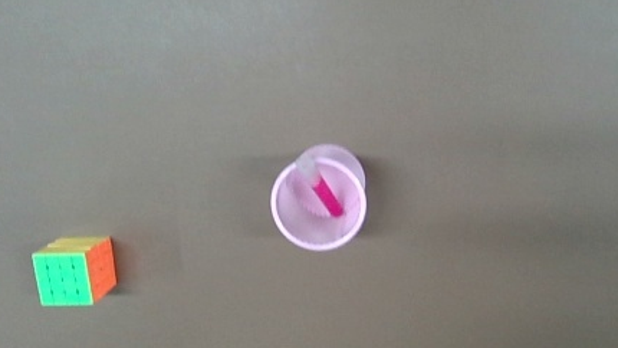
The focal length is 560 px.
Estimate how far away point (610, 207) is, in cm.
61.1
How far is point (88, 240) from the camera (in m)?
0.64
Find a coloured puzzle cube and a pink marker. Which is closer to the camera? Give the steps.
Coloured puzzle cube: at (76, 268), depth ≈ 59.7 cm
Pink marker: at (306, 164), depth ≈ 51.3 cm
Compare the depths: 51.3 < 59.7
Closer to the camera: pink marker
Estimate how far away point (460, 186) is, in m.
0.61
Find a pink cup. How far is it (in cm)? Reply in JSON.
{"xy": [302, 217], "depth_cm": 58.8}
